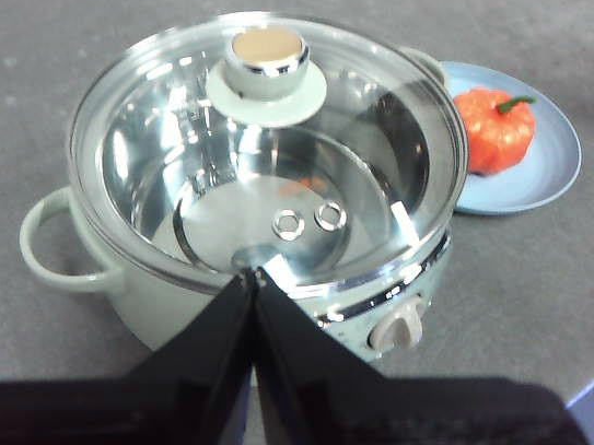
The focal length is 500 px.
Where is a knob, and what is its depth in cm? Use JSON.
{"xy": [398, 329], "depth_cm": 26.9}
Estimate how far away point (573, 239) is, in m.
0.42
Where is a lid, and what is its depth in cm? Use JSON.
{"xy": [321, 198], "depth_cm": 42.1}
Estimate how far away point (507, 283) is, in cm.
39.4
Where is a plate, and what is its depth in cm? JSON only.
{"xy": [548, 168], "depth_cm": 46.1}
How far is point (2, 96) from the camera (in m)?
0.54
